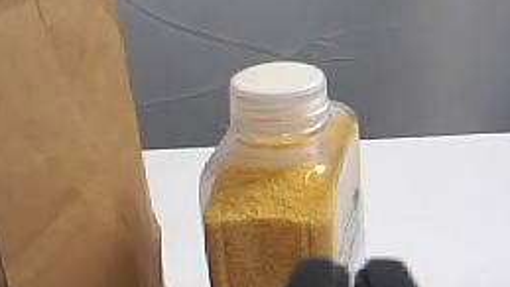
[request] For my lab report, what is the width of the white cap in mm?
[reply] 39 millimeters
